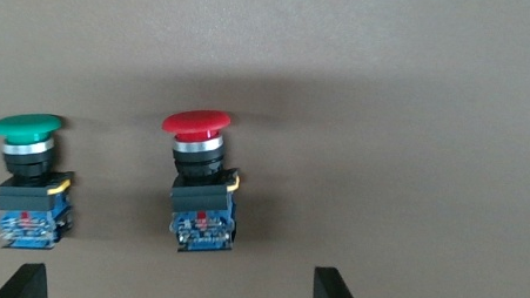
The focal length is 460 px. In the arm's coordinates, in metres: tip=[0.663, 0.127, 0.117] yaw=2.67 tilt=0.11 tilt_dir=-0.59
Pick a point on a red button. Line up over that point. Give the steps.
Red button: at (196, 126)
Spot straight below the gripper: (211, 202)
Gap right in the picture ≈ -0.007 m
Gap up in the picture ≈ 0.044 m
Picture right, in the arm's axes = (cos(yaw), sin(yaw)) = (cos(2.67), sin(2.67)) = (-0.891, 0.454)
Picture up, in the arm's axes = (-sin(yaw), cos(yaw)) = (-0.454, -0.891)
Move = gap right · picture right + gap up · picture up = -0.007 · (-0.891, 0.454) + 0.044 · (-0.454, -0.891) = (-0.014, -0.042) m
Target = tip + move = (0.663, 0.127) + (-0.014, -0.042) = (0.649, 0.085) m
Distance to move = √((-0.014)² + (-0.042)²) = 0.044 m
Lined up to begin with (within 0.02 m)? 0.044 ≥ 0.02, so no
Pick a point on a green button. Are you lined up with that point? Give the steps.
Green button: at (32, 128)
Spot straight below the gripper: (211, 202)
Gap right in the picture ≈ -0.102 m
Gap up in the picture ≈ 0.042 m
Picture right, in the arm's axes = (cos(yaw), sin(yaw)) = (cos(2.67), sin(2.67)) = (-0.891, 0.454)
Picture up, in the arm's axes = (-sin(yaw), cos(yaw)) = (-0.454, -0.891)
Move = gap right · picture right + gap up · picture up = -0.102 · (-0.891, 0.454) + 0.042 · (-0.454, -0.891) = (0.072, -0.084) m
Target = tip + move = (0.663, 0.127) + (0.072, -0.084) = (0.735, 0.043) m
Distance to move = √(0.072² + (-0.084)²) = 0.111 m
Lined up (within 0.02 m)? 0.111 ≥ 0.02, so no
